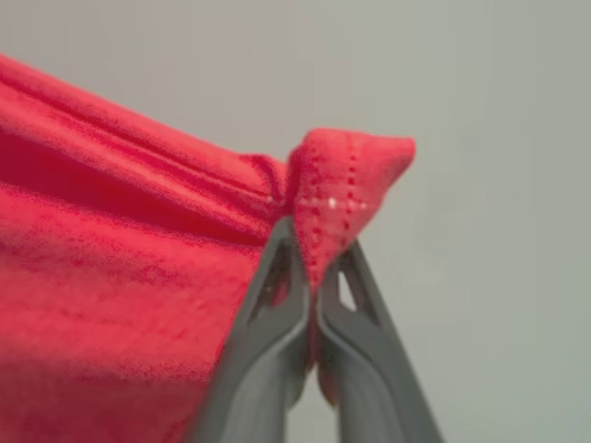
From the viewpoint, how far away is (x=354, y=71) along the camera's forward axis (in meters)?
0.308

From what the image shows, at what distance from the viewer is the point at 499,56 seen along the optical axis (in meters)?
0.233

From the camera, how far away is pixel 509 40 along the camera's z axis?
0.727ft

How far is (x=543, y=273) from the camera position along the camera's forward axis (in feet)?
1.039

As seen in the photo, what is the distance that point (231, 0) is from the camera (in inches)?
12.47
